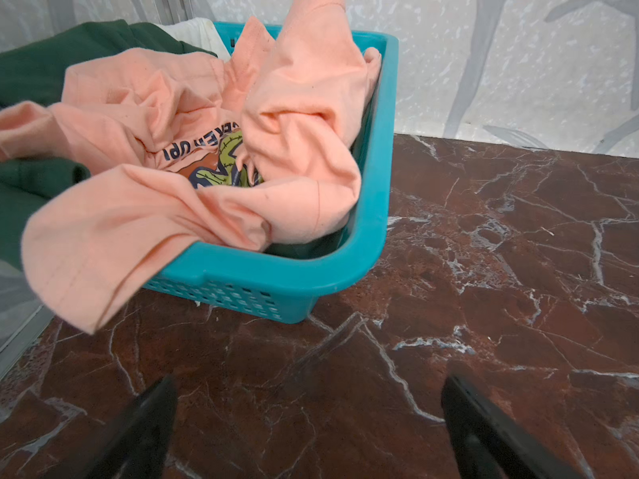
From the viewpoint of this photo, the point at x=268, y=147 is 16.6 centimetres away.
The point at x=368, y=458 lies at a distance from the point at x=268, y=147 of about 17.6 centimetres.
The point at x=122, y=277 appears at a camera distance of 9.0 centimetres.
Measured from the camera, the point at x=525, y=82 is 35.7 centimetres away.
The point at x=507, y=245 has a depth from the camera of 25.2 centimetres.
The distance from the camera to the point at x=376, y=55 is 26.0 centimetres.
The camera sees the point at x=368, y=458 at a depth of 14.8 centimetres.
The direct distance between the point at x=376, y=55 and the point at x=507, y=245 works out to 20.7 centimetres.
